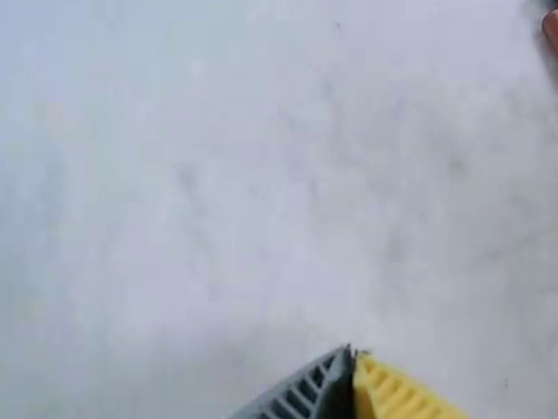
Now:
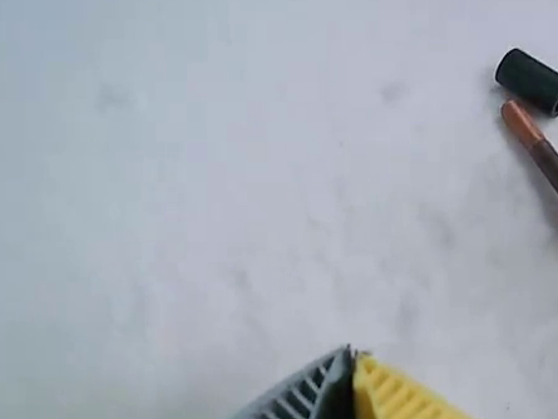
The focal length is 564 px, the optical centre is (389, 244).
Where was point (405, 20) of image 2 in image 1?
out of view
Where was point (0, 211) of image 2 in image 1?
out of view
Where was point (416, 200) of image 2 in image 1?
[428, 121]
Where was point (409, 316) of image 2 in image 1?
[404, 262]
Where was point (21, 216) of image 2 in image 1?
out of view
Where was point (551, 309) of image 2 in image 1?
out of view
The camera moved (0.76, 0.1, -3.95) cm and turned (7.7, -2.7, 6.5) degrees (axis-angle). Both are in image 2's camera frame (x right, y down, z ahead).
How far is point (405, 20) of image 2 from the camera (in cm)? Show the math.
Same point in image 1: out of view, so can't triangulate
Estimated depth ≈ 28.1 cm
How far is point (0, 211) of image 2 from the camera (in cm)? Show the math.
Same point in image 1: out of view, so can't triangulate
Estimated depth ≈ 27.0 cm
